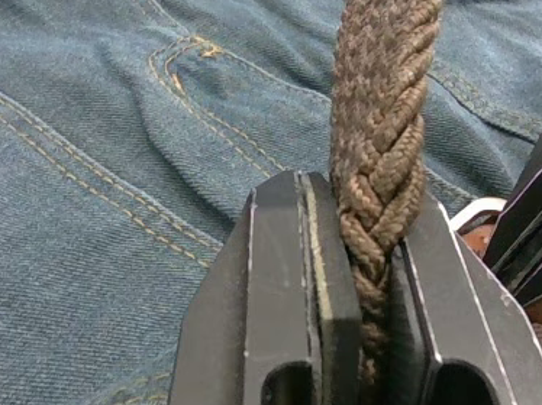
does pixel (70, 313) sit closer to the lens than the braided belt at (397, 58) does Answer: Nope
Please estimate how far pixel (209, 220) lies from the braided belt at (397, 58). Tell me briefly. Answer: Looks like 11.7cm.
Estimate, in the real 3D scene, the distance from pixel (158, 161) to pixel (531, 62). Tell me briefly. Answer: Around 18.6cm.
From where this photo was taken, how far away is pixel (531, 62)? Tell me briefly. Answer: Roughly 26.7cm from the viewpoint.
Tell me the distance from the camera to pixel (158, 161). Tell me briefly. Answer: Roughly 19.2cm.
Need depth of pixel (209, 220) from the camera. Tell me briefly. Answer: About 18.0cm.
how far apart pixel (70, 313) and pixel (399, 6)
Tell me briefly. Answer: approx 11.8cm
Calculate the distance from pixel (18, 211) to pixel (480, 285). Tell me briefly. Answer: Close to 14.8cm.
